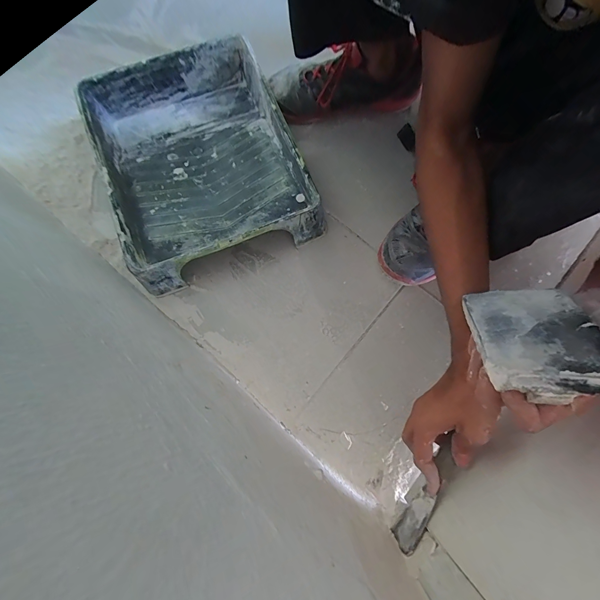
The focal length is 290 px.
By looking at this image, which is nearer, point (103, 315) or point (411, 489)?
point (103, 315)

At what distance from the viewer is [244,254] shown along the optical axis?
0.475m

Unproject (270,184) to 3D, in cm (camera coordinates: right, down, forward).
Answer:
(-4.6, -18.0, 45.9)

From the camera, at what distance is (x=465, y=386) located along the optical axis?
0.972 ft

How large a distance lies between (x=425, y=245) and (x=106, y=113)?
22.67 inches

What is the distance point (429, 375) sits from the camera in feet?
1.445

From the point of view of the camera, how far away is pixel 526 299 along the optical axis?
0.253 m

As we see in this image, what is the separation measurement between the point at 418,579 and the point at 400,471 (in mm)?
129

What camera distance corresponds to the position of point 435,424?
309 millimetres

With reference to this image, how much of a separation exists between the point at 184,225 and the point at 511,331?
1.374 feet

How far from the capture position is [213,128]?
50.9cm

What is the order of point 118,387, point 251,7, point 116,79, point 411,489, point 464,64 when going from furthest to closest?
point 251,7 → point 116,79 → point 411,489 → point 464,64 → point 118,387

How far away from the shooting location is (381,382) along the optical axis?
0.438 meters

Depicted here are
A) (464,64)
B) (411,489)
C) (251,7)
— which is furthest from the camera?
(251,7)

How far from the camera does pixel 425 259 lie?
43.3 centimetres

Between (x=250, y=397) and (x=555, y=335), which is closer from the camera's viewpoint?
(x=555, y=335)

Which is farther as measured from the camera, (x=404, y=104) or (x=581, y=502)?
(x=404, y=104)

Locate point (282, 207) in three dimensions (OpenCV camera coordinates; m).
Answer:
(-0.026, -0.141, 0.448)

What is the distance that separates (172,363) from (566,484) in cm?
36.1

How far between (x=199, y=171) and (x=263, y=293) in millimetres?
220

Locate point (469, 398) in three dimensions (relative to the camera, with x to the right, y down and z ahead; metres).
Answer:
(0.168, 0.098, 0.292)

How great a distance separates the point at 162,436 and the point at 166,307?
306 millimetres

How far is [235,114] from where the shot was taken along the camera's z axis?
1.709 feet
